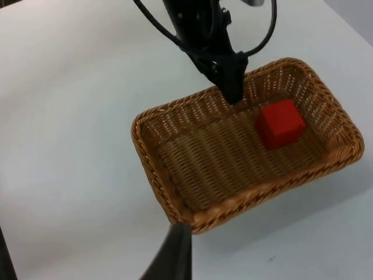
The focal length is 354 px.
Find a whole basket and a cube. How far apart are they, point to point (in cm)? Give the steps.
Whole basket: at (192, 175), depth: about 52.8 cm
Cube: at (281, 123), depth: about 50.5 cm
Difference in the image plane: about 14.6 cm
Depth difference = 52.8 - 50.5 = 2.3 cm
Distance = sqrt(difference in the image plane^2 + depth difference^2) = sqrt(14.6^2 + 2.3^2) = 14.8 cm
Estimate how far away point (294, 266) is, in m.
0.486
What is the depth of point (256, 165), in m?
0.535
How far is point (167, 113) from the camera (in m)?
0.523
